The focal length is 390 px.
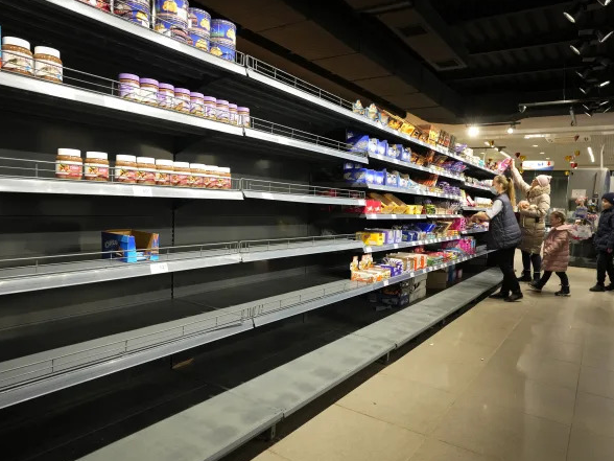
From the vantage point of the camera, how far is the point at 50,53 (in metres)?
1.47

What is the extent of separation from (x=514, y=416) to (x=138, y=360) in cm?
230

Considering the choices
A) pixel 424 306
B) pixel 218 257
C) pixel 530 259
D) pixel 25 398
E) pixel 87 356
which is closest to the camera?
pixel 25 398

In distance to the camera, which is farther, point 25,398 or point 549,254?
point 549,254

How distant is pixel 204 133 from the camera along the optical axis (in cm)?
224

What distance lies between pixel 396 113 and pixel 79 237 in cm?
713

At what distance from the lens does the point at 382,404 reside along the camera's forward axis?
256cm

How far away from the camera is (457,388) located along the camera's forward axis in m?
2.84

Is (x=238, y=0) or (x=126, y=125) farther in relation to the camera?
(x=238, y=0)

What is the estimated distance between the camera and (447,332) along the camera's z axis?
405 centimetres

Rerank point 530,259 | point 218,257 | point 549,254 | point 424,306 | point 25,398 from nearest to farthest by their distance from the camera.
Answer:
1. point 25,398
2. point 218,257
3. point 424,306
4. point 549,254
5. point 530,259

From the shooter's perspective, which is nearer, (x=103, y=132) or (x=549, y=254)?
(x=103, y=132)

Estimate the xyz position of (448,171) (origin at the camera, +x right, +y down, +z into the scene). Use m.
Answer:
(1.91, -0.79, 5.24)

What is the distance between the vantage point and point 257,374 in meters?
2.52

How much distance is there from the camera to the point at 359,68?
5292mm

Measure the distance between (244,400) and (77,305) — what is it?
40.7 inches

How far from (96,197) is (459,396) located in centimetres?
264

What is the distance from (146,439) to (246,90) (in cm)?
197

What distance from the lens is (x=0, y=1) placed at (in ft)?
4.59

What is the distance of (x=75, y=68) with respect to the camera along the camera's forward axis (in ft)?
6.50

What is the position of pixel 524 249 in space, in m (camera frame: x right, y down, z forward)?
(3.93, 0.34, 6.98)

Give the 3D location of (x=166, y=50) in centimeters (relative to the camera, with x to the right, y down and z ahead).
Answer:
(-64, -82, 180)

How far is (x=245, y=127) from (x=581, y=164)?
69.3 feet
